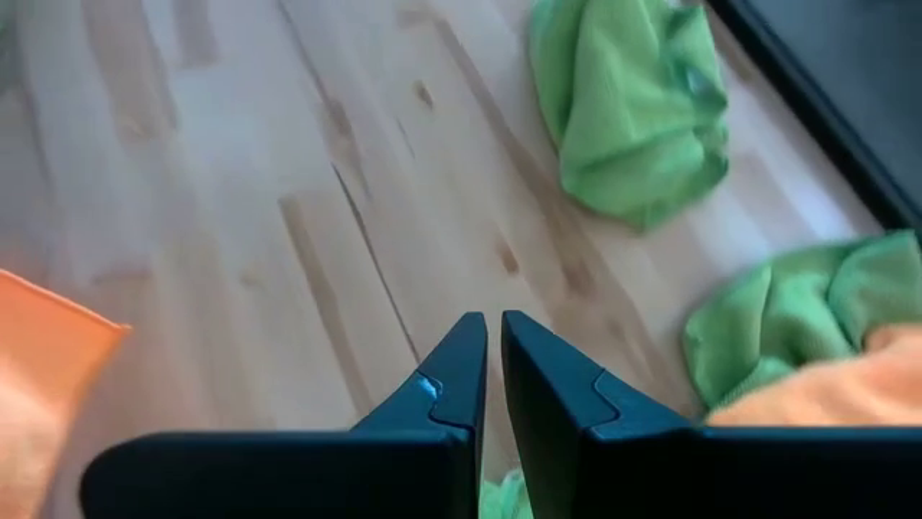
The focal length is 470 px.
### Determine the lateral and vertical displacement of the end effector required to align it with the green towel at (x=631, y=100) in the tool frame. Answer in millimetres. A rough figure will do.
right 106 mm, then up 44 mm

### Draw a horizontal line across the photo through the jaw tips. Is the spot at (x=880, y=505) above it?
no

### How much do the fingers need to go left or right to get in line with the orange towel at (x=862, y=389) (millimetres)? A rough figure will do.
right 202 mm

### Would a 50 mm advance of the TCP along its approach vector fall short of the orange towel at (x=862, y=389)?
yes

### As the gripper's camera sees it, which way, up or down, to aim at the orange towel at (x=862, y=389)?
down

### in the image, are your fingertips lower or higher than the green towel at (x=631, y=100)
lower

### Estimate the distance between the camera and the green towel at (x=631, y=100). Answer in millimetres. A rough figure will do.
around 313 mm

